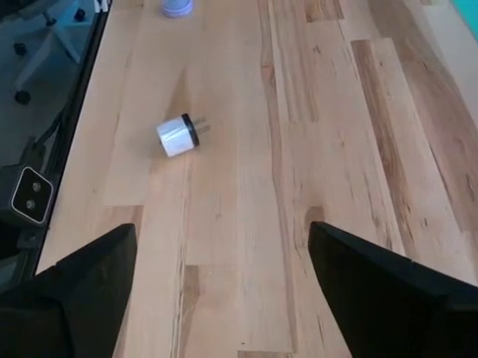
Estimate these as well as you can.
Is the white charger block positioned less than 20 inches from the arm's fingertips?
[a] Yes
[b] No
[a]
